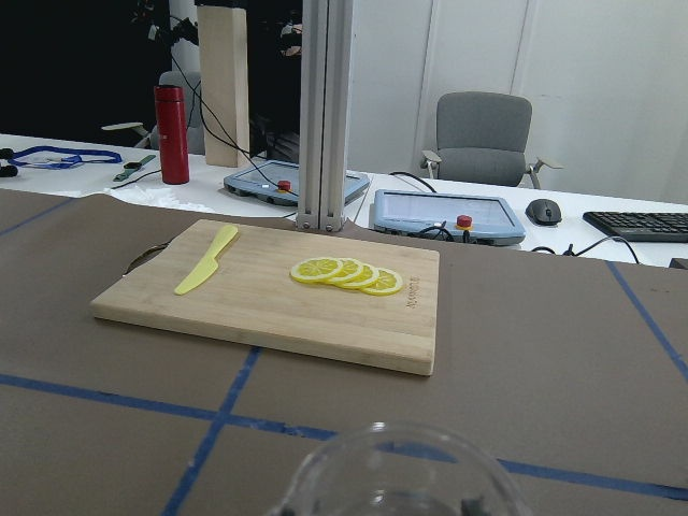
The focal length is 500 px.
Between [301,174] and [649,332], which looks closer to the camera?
[649,332]

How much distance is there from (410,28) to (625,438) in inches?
90.63

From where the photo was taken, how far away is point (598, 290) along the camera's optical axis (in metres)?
0.606

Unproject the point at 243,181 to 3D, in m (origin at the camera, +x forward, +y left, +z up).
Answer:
(1.159, 0.237, 0.175)

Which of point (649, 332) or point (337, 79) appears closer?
point (649, 332)

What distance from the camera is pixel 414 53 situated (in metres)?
2.381

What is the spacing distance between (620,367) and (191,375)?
0.392m

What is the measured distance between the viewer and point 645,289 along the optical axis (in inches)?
24.18

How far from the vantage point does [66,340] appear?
0.451 meters

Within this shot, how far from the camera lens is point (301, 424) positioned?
0.377 meters

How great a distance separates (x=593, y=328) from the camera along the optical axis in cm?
52.6

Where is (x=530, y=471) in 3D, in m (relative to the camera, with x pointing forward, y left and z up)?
(0.349, -0.130, -0.151)

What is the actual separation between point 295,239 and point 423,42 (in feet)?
6.650

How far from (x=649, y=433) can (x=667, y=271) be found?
0.359 m

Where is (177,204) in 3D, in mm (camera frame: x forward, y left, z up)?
(1003, 338, 104)

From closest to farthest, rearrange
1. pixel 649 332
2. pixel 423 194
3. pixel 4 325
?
1. pixel 4 325
2. pixel 649 332
3. pixel 423 194

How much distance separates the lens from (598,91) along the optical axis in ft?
7.680

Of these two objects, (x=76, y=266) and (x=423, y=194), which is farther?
(x=423, y=194)

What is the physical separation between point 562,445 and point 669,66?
250.6 cm

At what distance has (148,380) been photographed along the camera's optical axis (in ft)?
1.344

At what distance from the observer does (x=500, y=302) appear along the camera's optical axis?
564 mm

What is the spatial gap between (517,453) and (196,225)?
1.587ft

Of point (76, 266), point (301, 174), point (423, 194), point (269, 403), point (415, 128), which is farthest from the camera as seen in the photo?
point (415, 128)
